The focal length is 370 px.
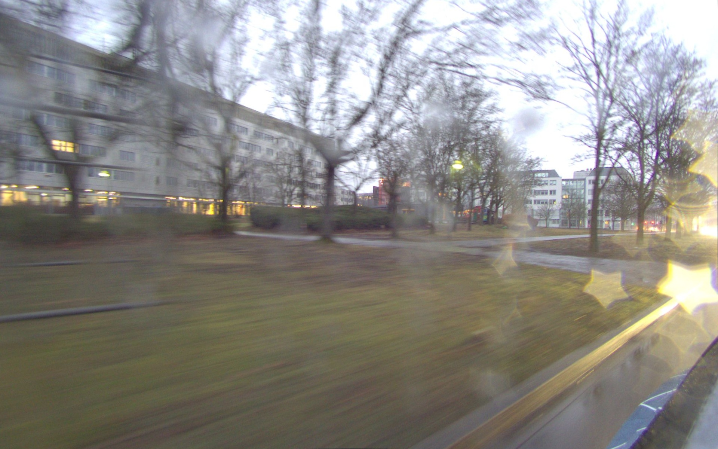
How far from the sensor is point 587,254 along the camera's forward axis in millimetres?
15192

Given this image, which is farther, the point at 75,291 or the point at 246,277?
the point at 246,277

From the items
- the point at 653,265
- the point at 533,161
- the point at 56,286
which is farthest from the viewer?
the point at 533,161

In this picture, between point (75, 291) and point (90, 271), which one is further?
point (90, 271)

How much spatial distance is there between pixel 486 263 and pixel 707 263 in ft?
33.2

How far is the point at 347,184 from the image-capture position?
3118 centimetres

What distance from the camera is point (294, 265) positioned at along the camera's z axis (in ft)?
30.0

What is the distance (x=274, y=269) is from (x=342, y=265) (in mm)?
1690

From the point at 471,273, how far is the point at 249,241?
10455mm

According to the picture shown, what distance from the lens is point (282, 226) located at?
2464 centimetres

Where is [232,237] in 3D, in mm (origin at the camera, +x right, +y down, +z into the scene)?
(-5915, 785, 18005)

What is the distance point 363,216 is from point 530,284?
78.0 ft

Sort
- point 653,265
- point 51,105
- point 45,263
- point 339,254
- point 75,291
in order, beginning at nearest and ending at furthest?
1. point 51,105
2. point 75,291
3. point 45,263
4. point 339,254
5. point 653,265

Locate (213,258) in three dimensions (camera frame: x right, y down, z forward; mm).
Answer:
(-3733, 975, 9843)

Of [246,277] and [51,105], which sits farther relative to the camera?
[246,277]

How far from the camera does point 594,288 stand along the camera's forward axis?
7.51 meters

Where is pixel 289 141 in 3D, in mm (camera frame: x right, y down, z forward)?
(-4367, -5087, 25122)

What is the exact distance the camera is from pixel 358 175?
106 ft

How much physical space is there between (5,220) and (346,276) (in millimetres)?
13452

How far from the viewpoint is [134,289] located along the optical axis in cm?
606

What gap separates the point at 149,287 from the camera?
6.18 metres

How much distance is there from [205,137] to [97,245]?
888 centimetres

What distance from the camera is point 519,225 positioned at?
147 ft
